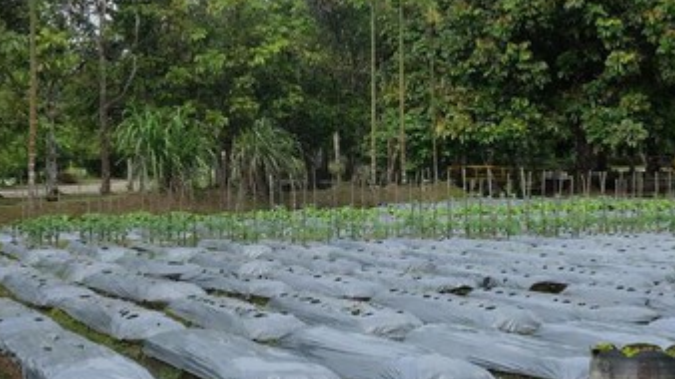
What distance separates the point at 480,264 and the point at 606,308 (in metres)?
3.61

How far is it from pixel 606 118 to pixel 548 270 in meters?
12.6

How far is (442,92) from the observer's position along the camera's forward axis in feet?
83.1

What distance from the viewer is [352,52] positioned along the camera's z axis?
3014 centimetres

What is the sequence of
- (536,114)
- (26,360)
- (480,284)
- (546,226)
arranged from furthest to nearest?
(536,114) → (546,226) → (480,284) → (26,360)

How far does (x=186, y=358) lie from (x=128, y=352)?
1.20m

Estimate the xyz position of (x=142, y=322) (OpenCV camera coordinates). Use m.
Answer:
(-1.36, 0.93, 7.92)

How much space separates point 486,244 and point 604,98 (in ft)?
34.8

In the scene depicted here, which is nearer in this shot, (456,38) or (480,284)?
(480,284)

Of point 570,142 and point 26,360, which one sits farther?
point 570,142

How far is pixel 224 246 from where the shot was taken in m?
14.1

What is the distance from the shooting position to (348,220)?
16393 mm

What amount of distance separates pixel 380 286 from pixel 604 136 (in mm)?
14308

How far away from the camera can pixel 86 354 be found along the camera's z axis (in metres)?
6.51

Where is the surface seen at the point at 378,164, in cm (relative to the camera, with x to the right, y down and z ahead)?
(116, -70, 3102)

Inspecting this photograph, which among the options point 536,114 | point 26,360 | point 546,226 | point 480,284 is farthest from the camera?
point 536,114

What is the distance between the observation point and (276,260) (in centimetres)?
1259

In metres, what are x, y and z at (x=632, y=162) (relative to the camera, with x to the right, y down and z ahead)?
(7.28, -0.66, 26.78)

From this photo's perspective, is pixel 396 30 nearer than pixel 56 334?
No

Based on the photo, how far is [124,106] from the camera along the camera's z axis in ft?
84.8

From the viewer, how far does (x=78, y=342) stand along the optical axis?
6.89 meters

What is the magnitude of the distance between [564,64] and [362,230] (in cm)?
1001

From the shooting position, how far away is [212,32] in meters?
25.5
